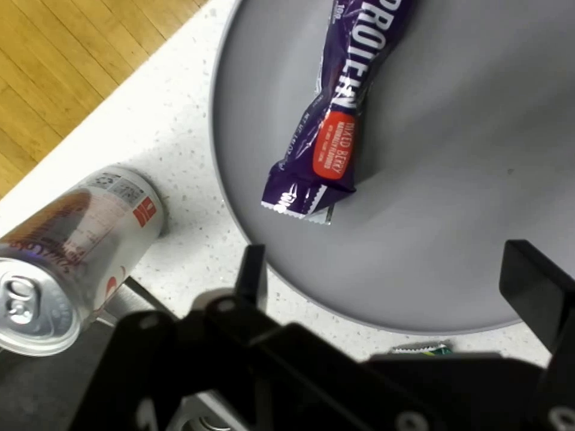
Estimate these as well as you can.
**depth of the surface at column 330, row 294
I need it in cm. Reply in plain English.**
Depth: 28.9 centimetres.

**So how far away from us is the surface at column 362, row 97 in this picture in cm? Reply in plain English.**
Depth: 21.3 centimetres.

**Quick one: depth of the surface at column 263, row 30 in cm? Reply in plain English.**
It's about 22.4 centimetres away.

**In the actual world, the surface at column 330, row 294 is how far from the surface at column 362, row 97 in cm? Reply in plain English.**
Estimated: 13.4 centimetres.

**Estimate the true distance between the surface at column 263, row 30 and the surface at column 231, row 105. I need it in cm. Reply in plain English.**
Approximately 4.2 centimetres.

